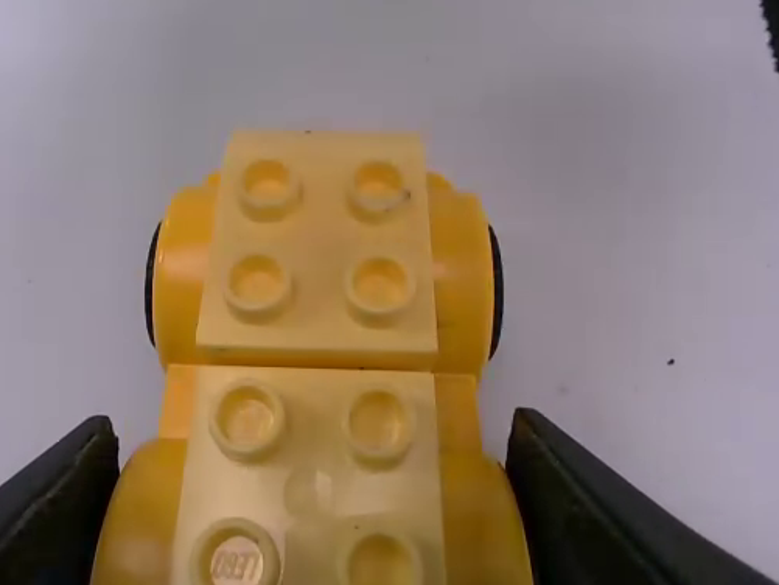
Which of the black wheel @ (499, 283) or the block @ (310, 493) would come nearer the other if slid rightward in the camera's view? The block.
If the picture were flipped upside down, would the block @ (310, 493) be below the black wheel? No.
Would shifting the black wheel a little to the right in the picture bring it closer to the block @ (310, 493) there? No.
